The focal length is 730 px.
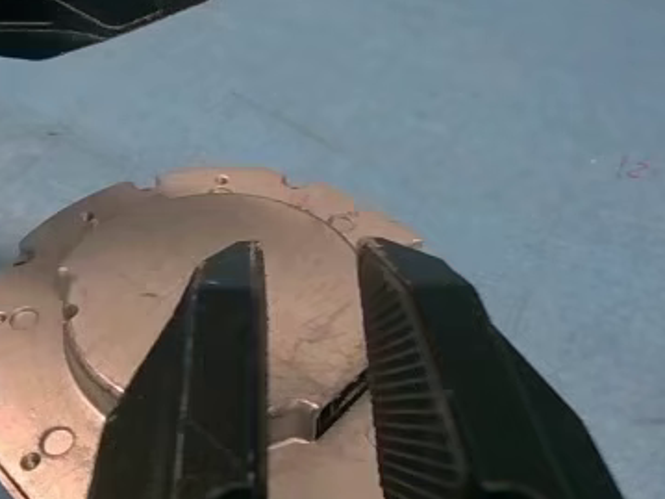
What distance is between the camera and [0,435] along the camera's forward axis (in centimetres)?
11.6

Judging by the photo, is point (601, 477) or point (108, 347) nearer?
point (601, 477)

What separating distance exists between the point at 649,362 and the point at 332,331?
0.103m

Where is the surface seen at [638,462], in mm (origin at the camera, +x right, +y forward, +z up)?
(64, 172, -45)

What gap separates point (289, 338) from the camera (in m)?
0.115

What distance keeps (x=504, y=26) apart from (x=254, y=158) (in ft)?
0.382

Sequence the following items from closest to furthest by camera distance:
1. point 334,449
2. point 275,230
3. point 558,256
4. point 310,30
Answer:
point 334,449, point 275,230, point 558,256, point 310,30

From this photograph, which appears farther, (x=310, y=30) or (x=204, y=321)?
(x=310, y=30)

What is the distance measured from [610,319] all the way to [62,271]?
13.6cm

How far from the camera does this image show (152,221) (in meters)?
0.134

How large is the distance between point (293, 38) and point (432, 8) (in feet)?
0.188

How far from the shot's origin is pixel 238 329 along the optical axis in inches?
2.98

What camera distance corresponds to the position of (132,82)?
24.8 centimetres

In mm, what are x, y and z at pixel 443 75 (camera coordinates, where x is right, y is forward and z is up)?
(38, 257, 60)

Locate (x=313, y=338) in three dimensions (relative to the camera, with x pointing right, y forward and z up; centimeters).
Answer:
(-0.3, 11.6, -1.4)

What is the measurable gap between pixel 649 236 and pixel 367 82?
0.099 meters

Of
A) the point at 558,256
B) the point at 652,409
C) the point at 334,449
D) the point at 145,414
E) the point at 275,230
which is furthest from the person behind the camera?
the point at 558,256

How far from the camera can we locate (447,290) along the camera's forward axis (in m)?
0.085

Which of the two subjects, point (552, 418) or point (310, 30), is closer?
point (552, 418)

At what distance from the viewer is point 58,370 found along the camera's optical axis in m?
0.123

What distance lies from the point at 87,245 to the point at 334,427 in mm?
54

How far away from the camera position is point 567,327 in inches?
7.62

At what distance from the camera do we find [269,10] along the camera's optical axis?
28.1 centimetres
